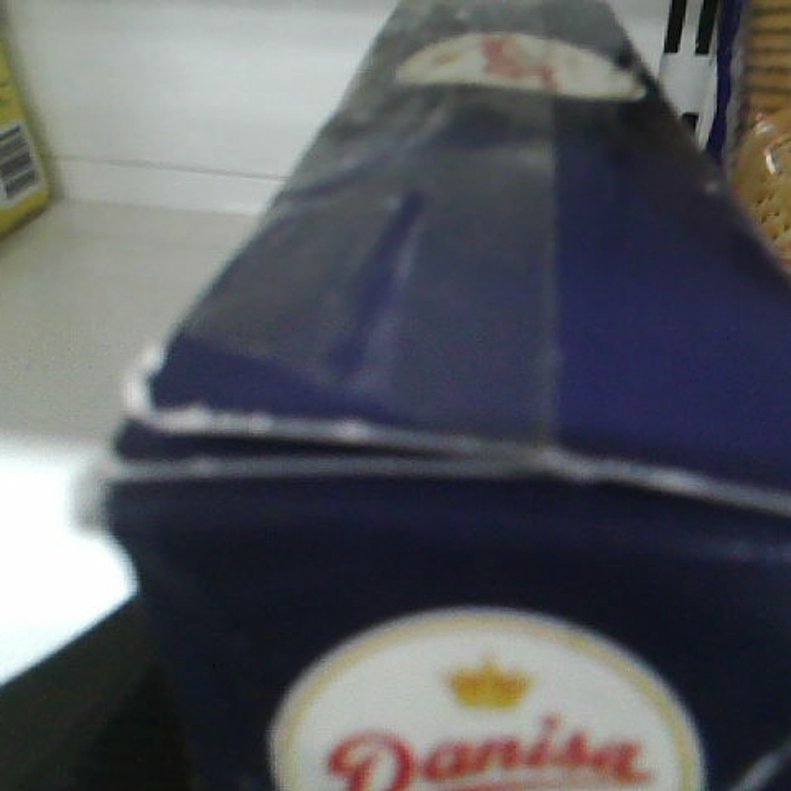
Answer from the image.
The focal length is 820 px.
The Euclidean distance from the gripper fingertips to the box at pixel (531, 379) is 0.07 m.
